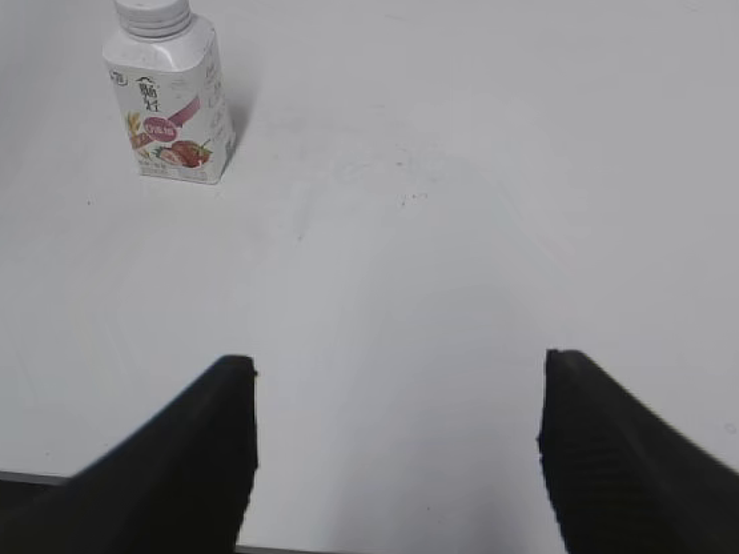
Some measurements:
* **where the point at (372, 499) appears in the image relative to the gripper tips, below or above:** below
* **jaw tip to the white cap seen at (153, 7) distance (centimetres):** 31.9
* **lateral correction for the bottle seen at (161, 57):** left
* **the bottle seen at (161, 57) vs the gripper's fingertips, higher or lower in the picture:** higher
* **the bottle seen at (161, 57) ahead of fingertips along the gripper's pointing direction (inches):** 11.5
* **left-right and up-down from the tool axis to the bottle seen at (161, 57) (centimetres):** left: 13.1 / up: 2.7
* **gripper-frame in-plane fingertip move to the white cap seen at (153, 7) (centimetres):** left: 12.9 / up: 5.3
